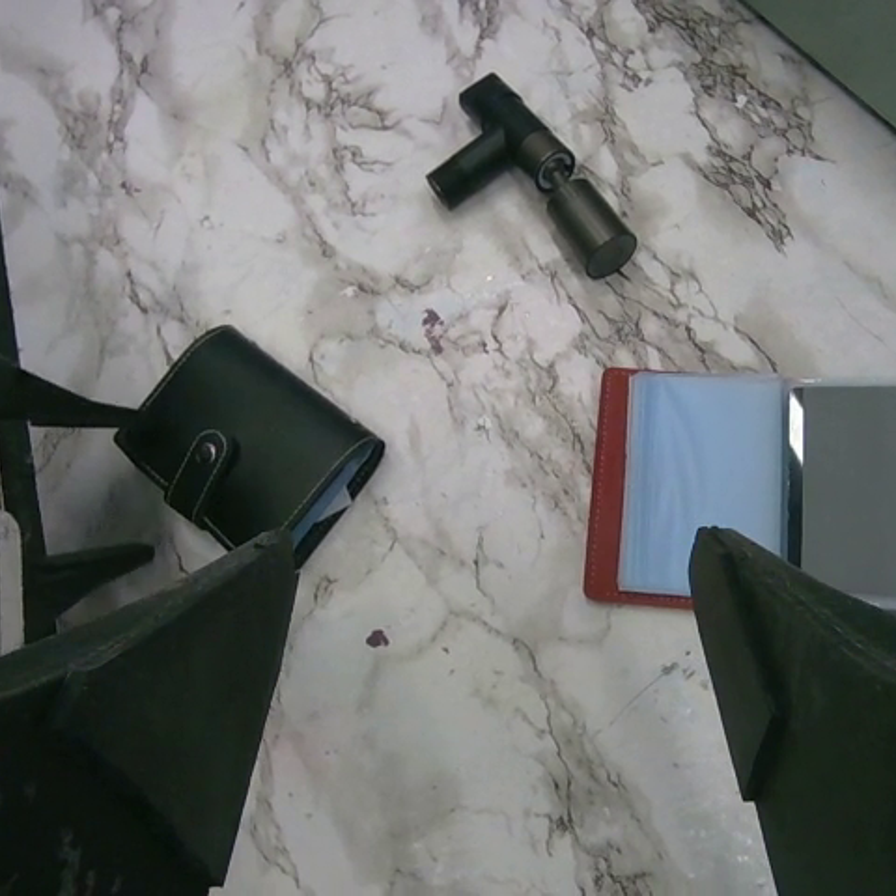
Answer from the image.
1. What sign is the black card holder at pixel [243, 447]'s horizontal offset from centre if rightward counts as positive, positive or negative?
negative
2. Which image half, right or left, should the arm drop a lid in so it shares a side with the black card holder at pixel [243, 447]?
left
